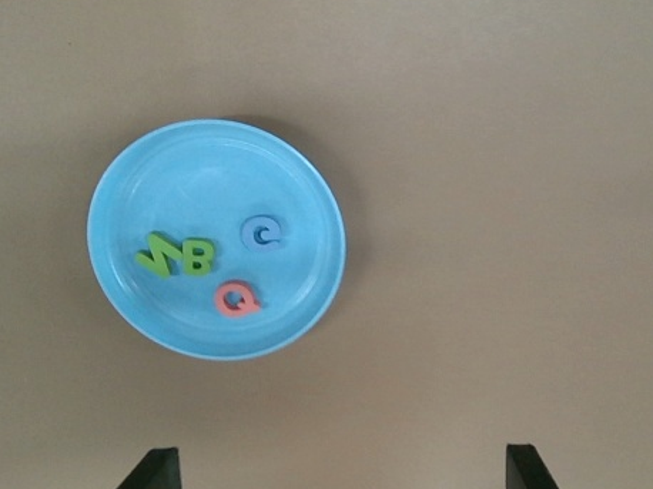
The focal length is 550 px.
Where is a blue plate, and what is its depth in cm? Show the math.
Pixel: (210, 203)
Edge pixels: (125, 149), (306, 329)
Size in pixels = sqrt((306 - 125)**2 + (329 - 149)**2) = 255 px
Physical size ~ 19.6 cm
Depth = focal length * physical size / size in pixels = 550 * 19.6 / 255 = 42.3 cm
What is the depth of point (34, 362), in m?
0.481
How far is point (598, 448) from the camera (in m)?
0.554
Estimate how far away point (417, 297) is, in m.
0.486
